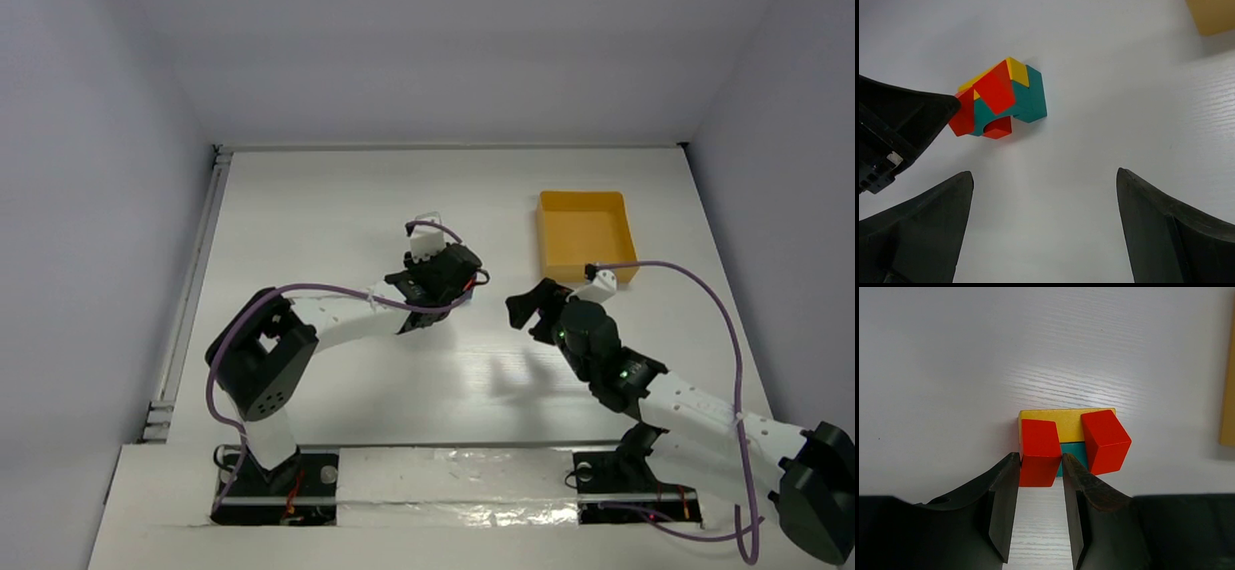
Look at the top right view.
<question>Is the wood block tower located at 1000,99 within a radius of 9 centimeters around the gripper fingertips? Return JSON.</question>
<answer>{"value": false}</answer>
